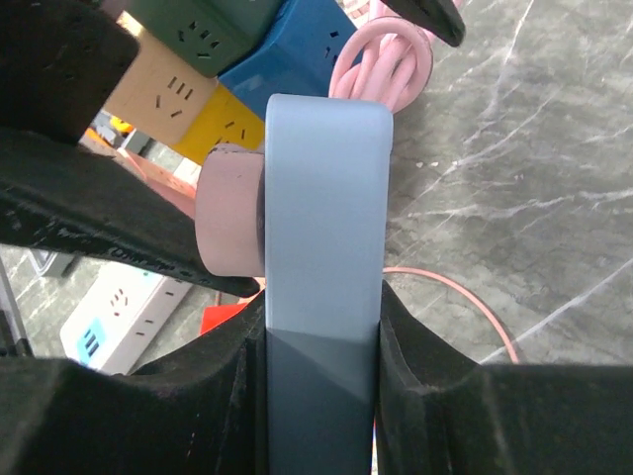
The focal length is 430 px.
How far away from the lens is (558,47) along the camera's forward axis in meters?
0.250

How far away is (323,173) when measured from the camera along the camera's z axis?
9.2cm

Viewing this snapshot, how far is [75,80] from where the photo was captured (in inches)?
5.10

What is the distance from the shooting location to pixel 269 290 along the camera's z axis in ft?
0.322

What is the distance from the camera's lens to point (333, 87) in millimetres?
204

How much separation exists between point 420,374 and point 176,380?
3.8 cm

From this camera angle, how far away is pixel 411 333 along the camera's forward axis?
9.4 cm

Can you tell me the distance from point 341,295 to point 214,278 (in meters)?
0.042

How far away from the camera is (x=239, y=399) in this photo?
8.7cm

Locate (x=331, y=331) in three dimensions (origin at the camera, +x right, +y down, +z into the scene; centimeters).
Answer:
(0.4, 2.2, 9.9)

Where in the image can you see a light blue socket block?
(324, 197)

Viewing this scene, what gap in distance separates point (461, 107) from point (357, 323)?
224 mm

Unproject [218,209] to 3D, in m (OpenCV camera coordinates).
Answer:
(-0.023, -0.007, 0.102)

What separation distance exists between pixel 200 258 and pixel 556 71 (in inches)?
9.48

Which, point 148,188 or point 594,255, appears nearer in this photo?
point 148,188

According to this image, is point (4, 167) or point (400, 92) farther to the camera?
point (400, 92)

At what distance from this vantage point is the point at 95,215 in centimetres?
10.6

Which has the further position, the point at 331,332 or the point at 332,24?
the point at 332,24
